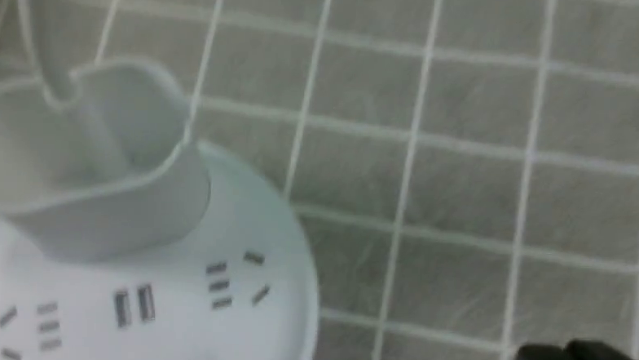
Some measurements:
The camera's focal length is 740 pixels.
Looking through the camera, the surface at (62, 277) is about 27.3 centimeters away.
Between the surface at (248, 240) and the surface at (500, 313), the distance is 10.7 centimeters.
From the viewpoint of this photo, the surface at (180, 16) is 34.9 centimeters away.
